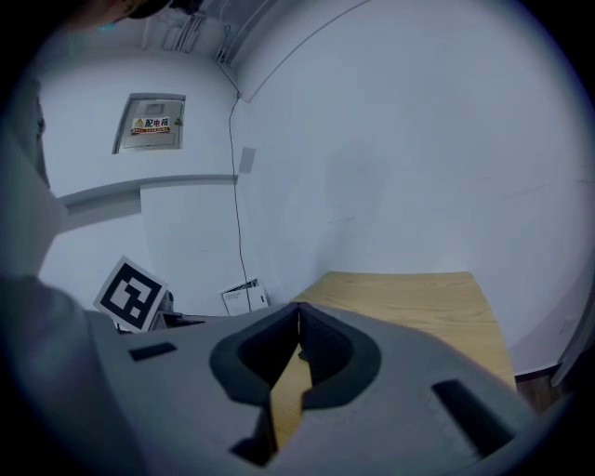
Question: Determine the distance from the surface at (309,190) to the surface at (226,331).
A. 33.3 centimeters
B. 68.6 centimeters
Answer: B

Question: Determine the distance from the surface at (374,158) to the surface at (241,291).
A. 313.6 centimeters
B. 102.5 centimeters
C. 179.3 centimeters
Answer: B

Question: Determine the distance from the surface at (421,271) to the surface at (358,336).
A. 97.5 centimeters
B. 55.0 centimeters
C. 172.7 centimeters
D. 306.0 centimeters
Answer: B

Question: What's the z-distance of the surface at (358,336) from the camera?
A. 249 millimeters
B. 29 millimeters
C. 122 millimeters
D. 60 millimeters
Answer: D

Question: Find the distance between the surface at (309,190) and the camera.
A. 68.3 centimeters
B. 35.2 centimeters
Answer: A

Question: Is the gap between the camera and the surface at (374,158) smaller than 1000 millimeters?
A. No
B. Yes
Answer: B

